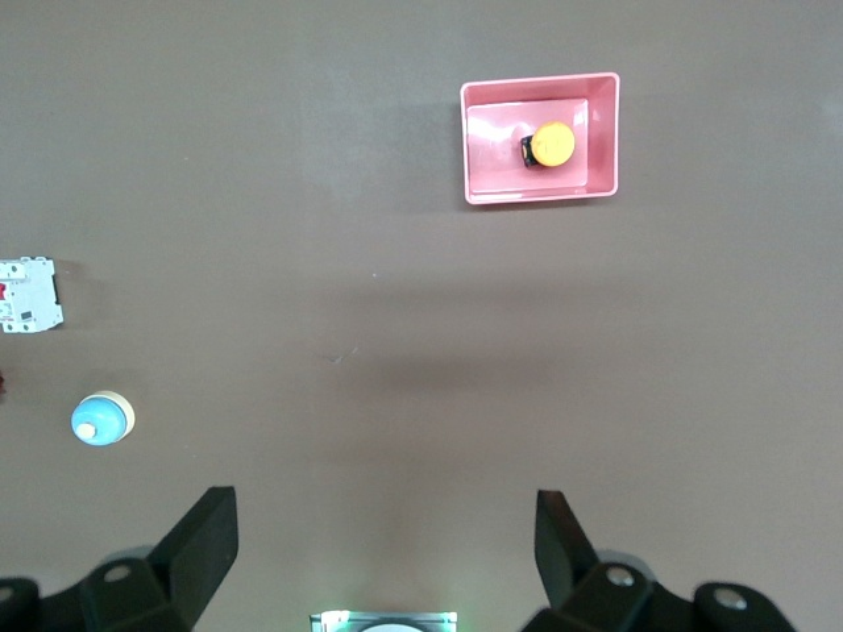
lateral correction for the yellow button: 0.13 metres to the right.
forward reach from the fingertips to the yellow button: 0.32 metres.
vertical error from the gripper axis to the yellow button, wrist view: 0.18 metres up.
